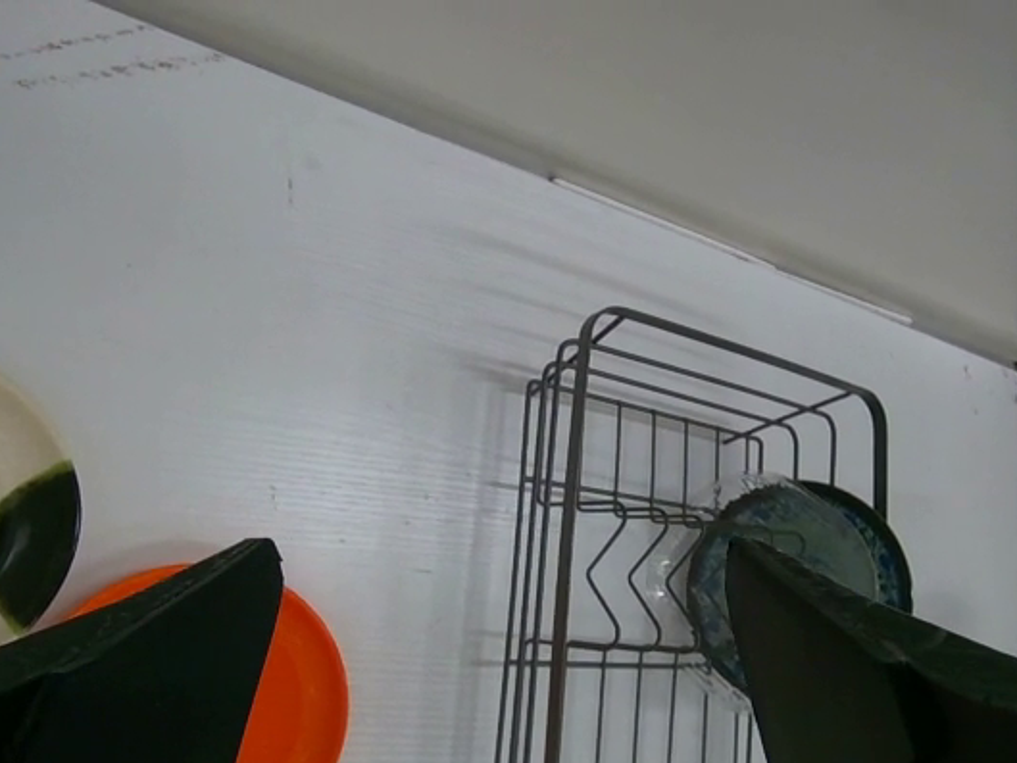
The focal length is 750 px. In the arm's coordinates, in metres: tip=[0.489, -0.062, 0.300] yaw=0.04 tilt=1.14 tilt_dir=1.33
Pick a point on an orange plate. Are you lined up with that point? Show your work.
Orange plate: pixel (300, 710)
Where the gripper would land, going straight down: (231, 583)
Offset right in the picture: about 0.037 m
Offset up in the picture: about -0.066 m
Picture right, in the arm's axes = (cos(yaw), sin(yaw)) = (cos(0.04), sin(0.04)) = (0.999, 0.040)
Picture up, in the arm's axes = (-sin(yaw), cos(yaw)) = (-0.040, 0.999)
Move = offset right * picture right + offset up * picture up = 0.037 * (0.999, 0.040) + (-0.066) * (-0.040, 0.999) = (0.040, -0.064) m
Target = tip + move = (0.489, -0.062) + (0.040, -0.064) = (0.529, -0.126) m
Length of the move = sqrt(0.040^2 + (-0.064)^2) = 0.075 m
Lined up (within 0.02 m)? 0.075 >= 0.02, so no
